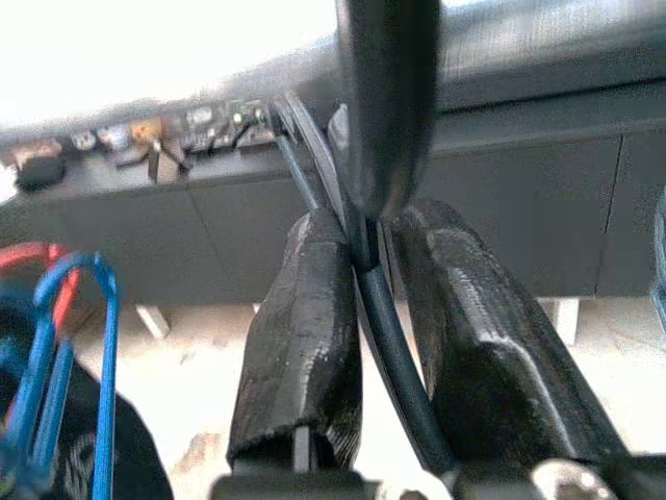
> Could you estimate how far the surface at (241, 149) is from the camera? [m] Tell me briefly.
From where the picture was taken, the surface at (241, 149) is about 0.896 metres away.
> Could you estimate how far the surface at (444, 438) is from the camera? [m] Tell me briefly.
From where the picture was taken, the surface at (444, 438) is about 0.068 metres away.
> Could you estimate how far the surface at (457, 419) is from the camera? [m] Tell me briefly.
From where the picture was taken, the surface at (457, 419) is about 0.064 metres away.
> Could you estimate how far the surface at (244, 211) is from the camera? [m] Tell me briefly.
From where the picture was taken, the surface at (244, 211) is about 0.860 metres away.
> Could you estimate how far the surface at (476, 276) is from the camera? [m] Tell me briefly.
From where the picture was taken, the surface at (476, 276) is about 0.064 metres away.
